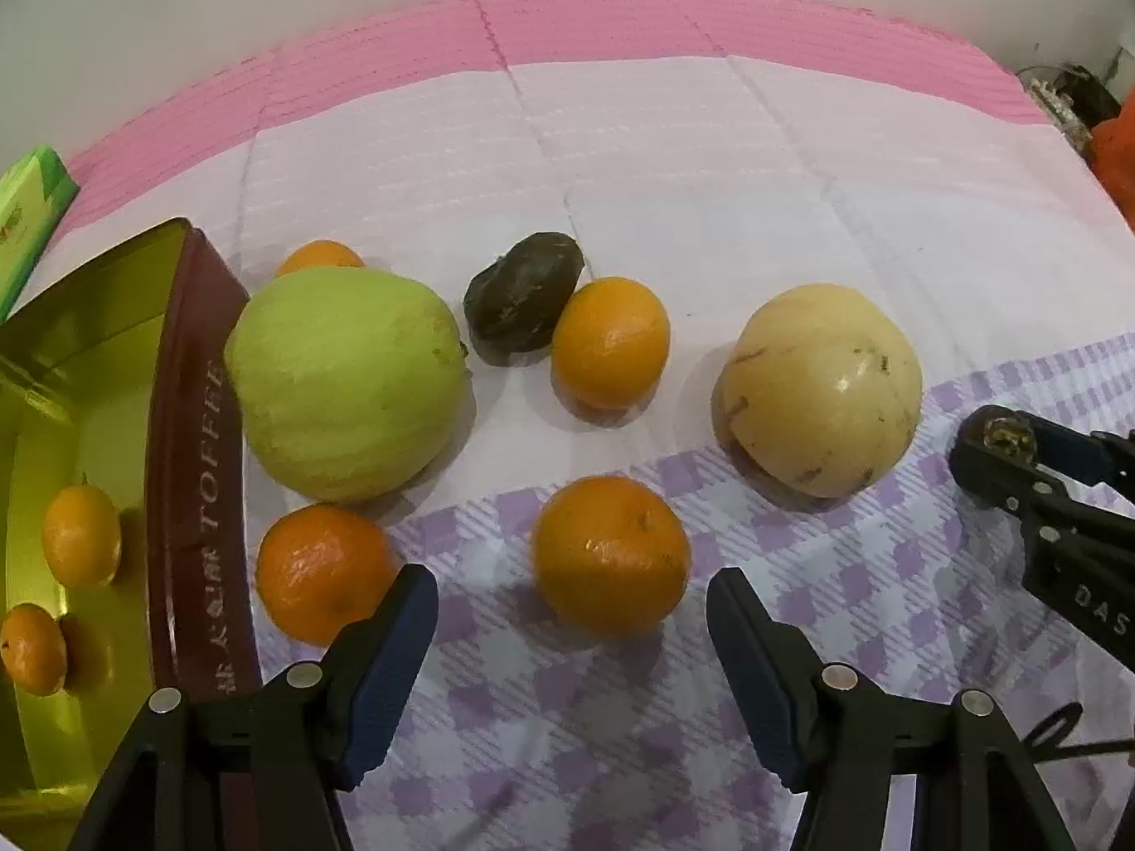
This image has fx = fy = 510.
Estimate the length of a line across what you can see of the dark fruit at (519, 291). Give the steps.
Actual size ≈ 4.3 cm
Edges: (490, 355), (547, 232)
Size in the image = √((547 - 490)² + (355 - 232)²) = 136 px
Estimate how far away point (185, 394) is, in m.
0.125
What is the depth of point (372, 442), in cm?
11.4
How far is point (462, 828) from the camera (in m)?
0.118
